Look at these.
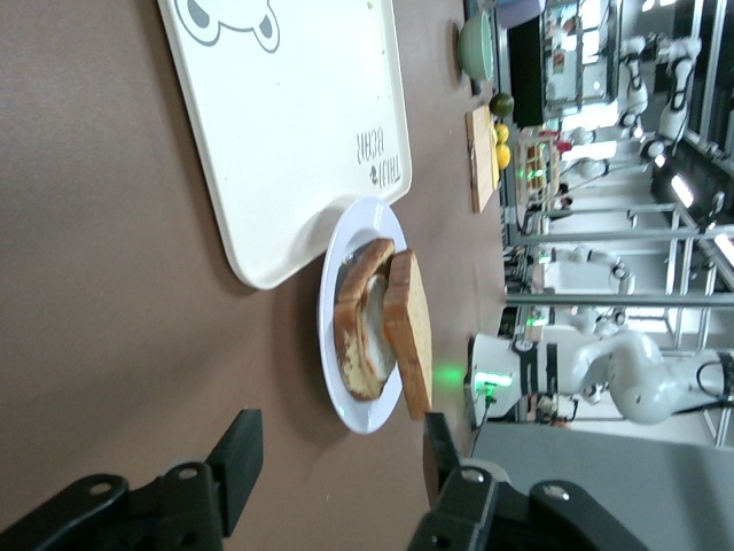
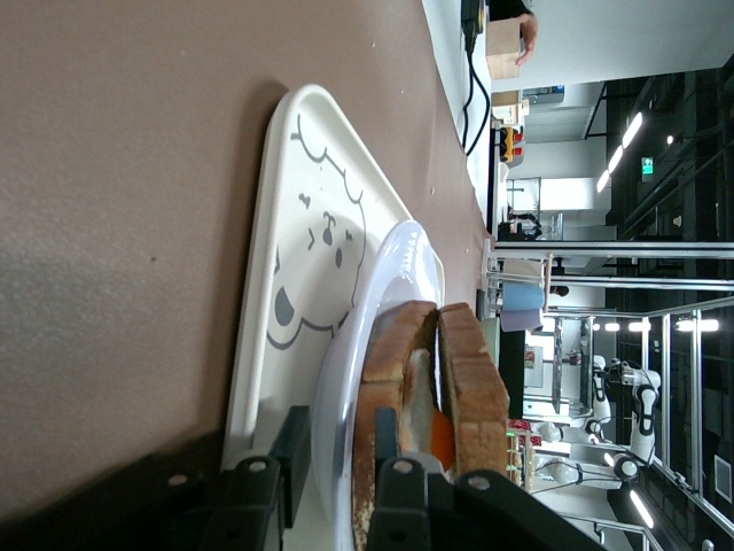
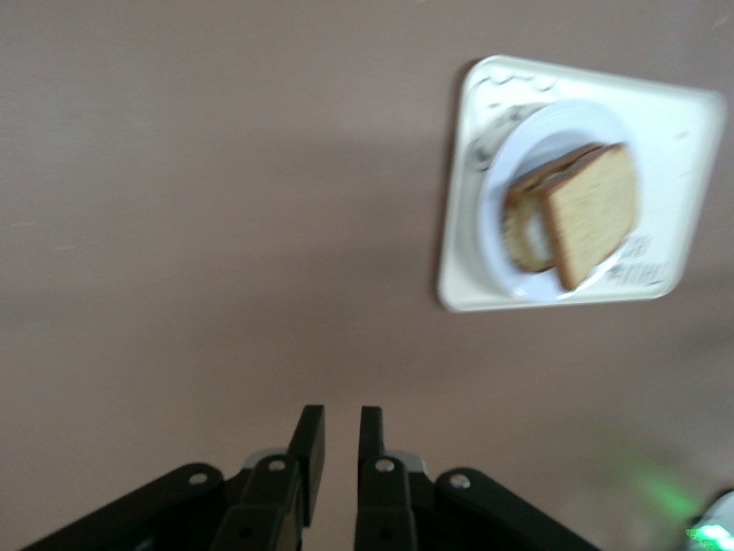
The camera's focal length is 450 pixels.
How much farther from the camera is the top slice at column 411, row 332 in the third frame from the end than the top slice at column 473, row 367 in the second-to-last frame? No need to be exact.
153 mm.
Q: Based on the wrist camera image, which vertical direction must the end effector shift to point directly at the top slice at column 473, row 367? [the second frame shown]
Up.
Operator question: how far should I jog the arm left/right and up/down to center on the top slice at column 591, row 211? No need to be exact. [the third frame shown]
Right by 246 mm, up by 108 mm.
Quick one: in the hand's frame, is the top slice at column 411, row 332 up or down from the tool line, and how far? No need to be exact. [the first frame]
Up by 4 mm.
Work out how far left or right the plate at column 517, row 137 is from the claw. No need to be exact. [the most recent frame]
Right by 169 mm.
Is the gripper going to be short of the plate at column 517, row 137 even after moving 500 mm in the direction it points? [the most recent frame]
No.
